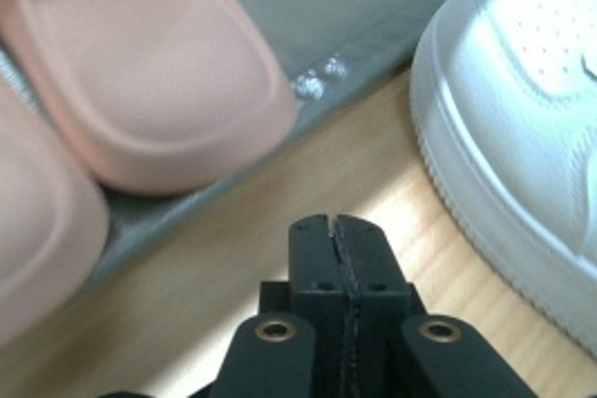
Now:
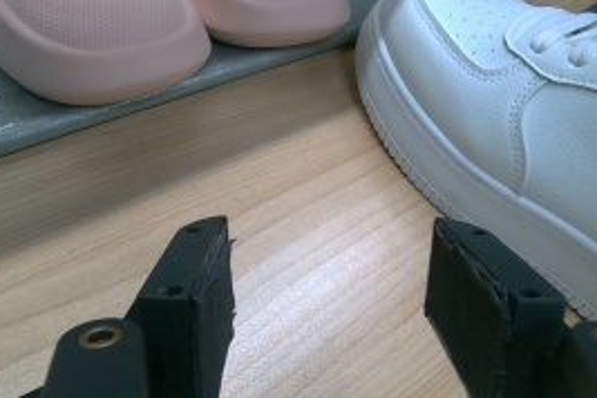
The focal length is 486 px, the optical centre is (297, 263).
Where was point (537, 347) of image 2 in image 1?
on the gripper
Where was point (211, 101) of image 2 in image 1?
[131, 285]
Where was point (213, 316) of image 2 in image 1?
on the gripper
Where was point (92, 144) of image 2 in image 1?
out of view
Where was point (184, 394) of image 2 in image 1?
on the gripper
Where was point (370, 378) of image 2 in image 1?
out of view
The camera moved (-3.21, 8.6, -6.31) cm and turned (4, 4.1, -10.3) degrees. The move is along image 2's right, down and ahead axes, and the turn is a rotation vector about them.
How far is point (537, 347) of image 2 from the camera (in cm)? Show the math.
In image 1: it moves with the camera, so can't triangulate
Depth by eye ≈ 7.9 cm
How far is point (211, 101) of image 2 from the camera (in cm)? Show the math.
In image 1: (131, 285)
Lens distortion: small
Without the rotation = (131, 285) rotated by (-4, -4.1, 10.3) degrees = (86, 286)
Shift in y = 286 − 101 = 185 px
Pixels from centre = 286 − 263 = 23 px
Depth = (focal length × move down − pixels from centre × move ahead) ÷ shift = (486 × 8.6 − 23 × (-6.31)) ÷ 185 = (4179.6 − (-145.13)) ÷ 185 = 4324.73 ÷ 185 = 23.4 cm
